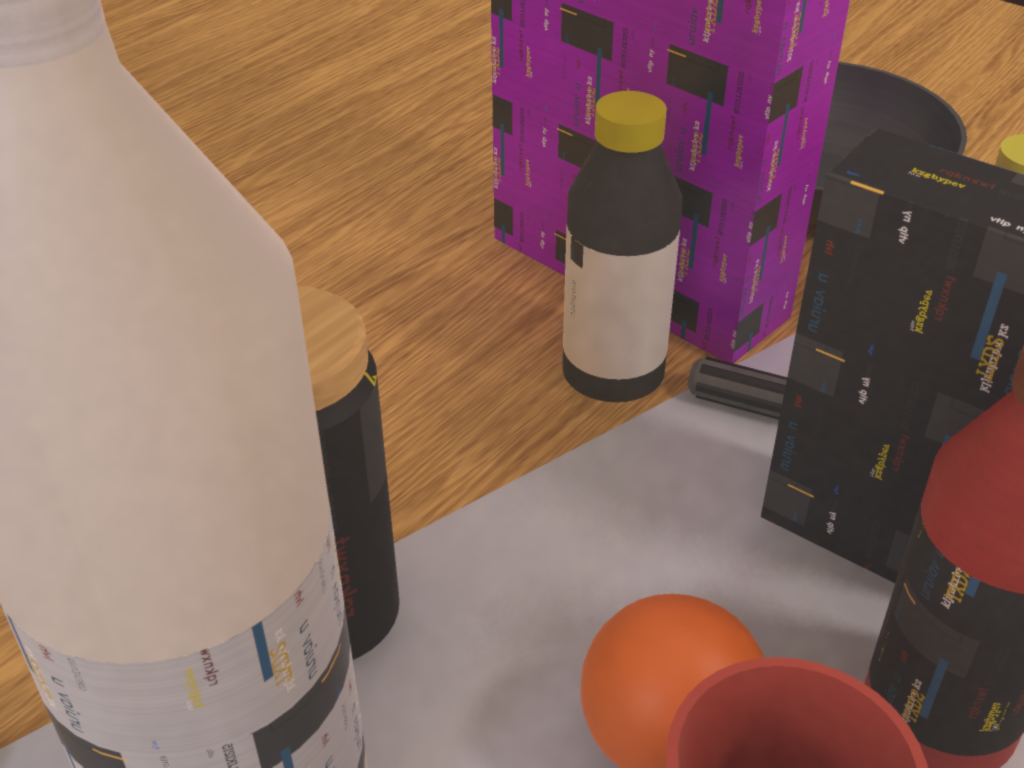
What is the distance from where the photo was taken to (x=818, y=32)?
0.521 m

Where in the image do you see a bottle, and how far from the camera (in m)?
(621, 254), 0.538 m

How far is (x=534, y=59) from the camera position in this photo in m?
0.606

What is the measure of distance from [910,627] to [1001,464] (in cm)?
7.8

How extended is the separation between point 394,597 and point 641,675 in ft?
0.389

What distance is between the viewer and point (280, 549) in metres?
0.296

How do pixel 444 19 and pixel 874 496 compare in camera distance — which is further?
pixel 444 19

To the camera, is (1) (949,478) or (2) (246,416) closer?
(2) (246,416)

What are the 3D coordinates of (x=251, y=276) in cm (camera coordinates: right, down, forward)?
(-5.6, -2.3, 26.1)

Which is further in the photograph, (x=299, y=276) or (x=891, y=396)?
(x=299, y=276)

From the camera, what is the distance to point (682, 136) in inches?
22.16

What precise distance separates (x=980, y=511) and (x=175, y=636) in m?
0.235

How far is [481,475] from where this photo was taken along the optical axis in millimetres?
558

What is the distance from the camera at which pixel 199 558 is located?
10.88 inches

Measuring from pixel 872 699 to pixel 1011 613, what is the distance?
73 mm

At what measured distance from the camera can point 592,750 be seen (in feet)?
1.475

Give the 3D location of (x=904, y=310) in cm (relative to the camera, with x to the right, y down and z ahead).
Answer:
(13.9, -2.6, 43.2)

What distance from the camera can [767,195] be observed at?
1.827ft
